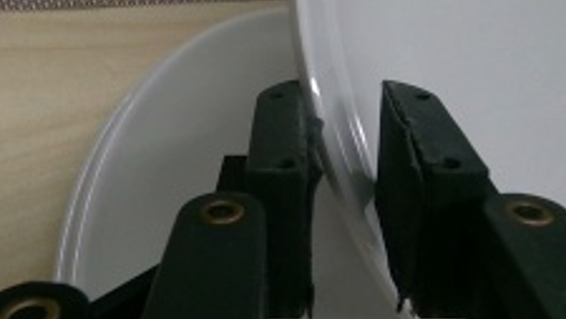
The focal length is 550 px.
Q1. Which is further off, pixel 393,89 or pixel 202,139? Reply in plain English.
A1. When pixel 393,89 and pixel 202,139 are compared by camera distance, the farther is pixel 202,139.

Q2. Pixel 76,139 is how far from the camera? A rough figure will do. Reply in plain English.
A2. From the lens, pixel 76,139 is about 16 cm away.

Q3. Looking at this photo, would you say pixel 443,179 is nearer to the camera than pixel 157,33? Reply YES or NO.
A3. YES

